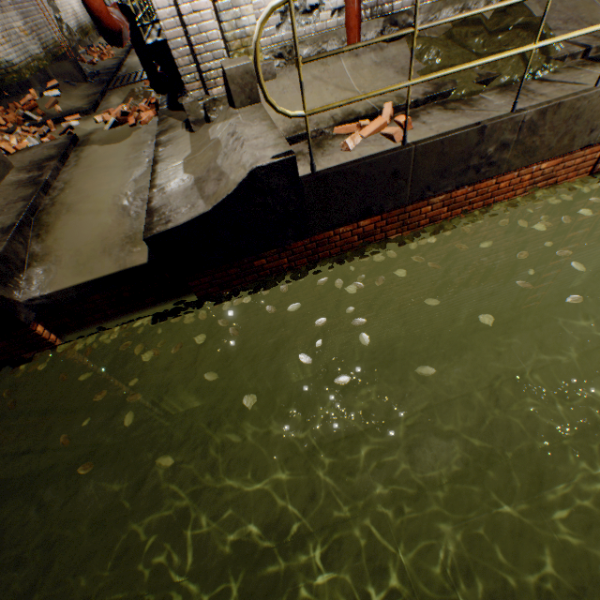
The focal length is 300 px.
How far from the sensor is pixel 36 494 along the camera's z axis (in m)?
5.93

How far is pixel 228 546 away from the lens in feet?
17.5

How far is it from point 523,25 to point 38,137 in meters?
8.88

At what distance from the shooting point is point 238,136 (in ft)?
11.1

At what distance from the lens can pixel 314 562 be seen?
5105 millimetres

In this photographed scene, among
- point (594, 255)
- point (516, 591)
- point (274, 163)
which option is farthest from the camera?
point (594, 255)

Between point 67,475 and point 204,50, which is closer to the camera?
point 204,50

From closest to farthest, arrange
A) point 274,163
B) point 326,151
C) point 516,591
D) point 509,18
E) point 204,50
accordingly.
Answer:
point 274,163
point 326,151
point 204,50
point 509,18
point 516,591

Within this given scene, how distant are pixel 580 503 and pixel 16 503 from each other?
34.2ft

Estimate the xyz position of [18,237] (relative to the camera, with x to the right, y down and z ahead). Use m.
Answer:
(-3.39, -0.75, 3.61)

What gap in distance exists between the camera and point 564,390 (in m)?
5.99

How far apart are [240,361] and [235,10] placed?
478 cm

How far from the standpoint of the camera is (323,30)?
13.3 ft

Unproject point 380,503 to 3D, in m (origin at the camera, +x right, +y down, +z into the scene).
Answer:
(1.44, 3.66, 5.38)

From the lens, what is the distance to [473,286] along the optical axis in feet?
18.0

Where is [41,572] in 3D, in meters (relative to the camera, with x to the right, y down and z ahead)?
(-4.73, 4.99, 5.50)

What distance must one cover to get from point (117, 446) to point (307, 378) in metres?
4.01

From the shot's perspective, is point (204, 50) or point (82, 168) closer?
point (204, 50)

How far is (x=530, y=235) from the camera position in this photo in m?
4.85

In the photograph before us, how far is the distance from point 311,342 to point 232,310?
1730mm

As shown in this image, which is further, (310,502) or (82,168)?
(310,502)

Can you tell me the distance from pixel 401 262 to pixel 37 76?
1018 cm

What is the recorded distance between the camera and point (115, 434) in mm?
5809
